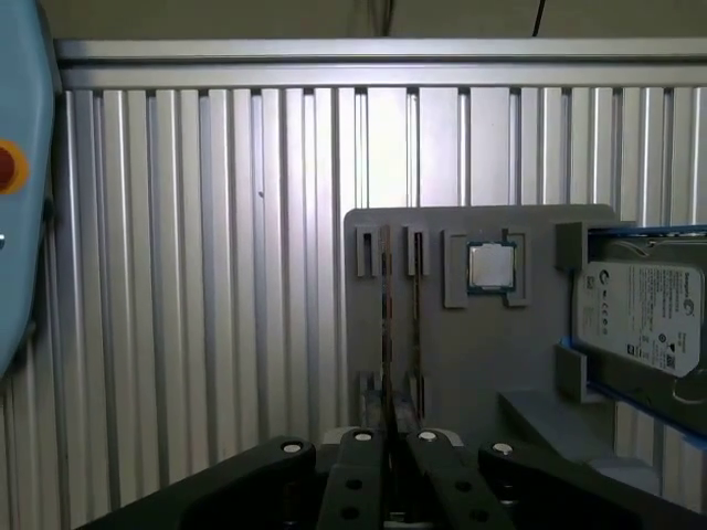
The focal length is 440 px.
Given 14cm, is the tray at pixel column 476, row 366 nearer the camera than that? Nope.
what depth is the point at column 268, row 34 at
In cm, please. A rough figure will do. Reply in plain English. Estimated at 33cm.
What distance is the point at column 349, row 313 from the camera at, in cm? A rough figure will do. Reply in plain English. About 33cm.
What's the as-the-crow-flies distance from the point at column 61, row 392 to the point at column 276, row 203, in cm? A rough figure will do. Reply in plain English. I get 23cm.
Give the 3D distance separating the tray at pixel column 476, row 366 and the point at column 268, row 34. In cm, please. A rough figure will do. Reply in plain English. Somewhere around 30cm.
What's the as-the-crow-flies distance from the point at column 140, row 256 to the point at column 349, row 313, in cm? A rough figure will do. Reply in plain English. About 17cm, straight-line.
How far is the point at column 431, row 107 from where the picture was taken, in cm? A rough figure will do. Reply in plain English. Depth: 33cm.
Quick one: depth of the point at column 343, row 237, in cm? A rough figure will do. Reply in plain English. Roughly 33cm.
